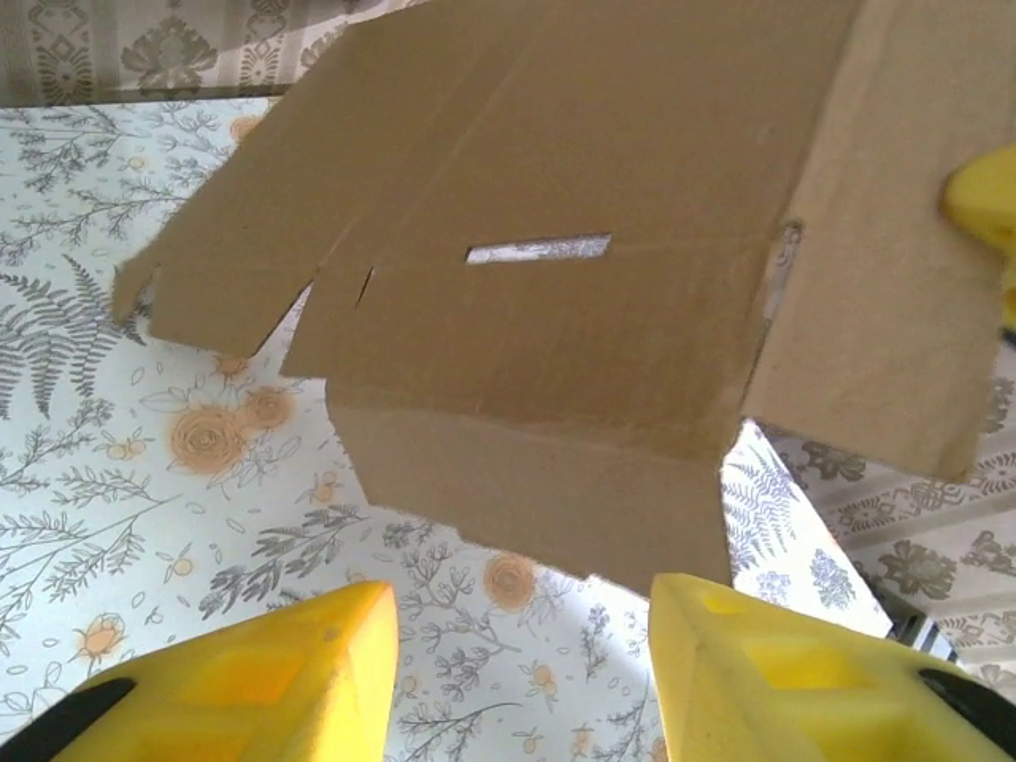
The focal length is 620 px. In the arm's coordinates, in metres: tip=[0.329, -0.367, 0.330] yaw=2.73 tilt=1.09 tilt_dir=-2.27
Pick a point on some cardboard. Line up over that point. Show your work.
Cardboard: pixel (545, 405)
Spot straight below the gripper: (245, 724)
Offset right in the image ≈ 0.024 m
Offset up in the image ≈ 0.058 m
Image right, in the arm's axes = (cos(yaw), sin(yaw)) = (cos(2.73), sin(2.73)) = (-0.916, 0.400)
Image up, in the arm's axes = (-sin(yaw), cos(yaw)) = (-0.400, -0.916)
Move = offset right × image right + offset up × image up = 0.024 × (-0.916, 0.400) + 0.058 × (-0.400, -0.916) = (-0.045, -0.044) m
Goal = tip + move = (0.329, -0.367) + (-0.045, -0.044) = (0.284, -0.411) m
Distance to move = √((-0.045)² + (-0.044)²) = 0.063 m
Already lined up (within 0.02 m)? 0.063 ≥ 0.02, so no
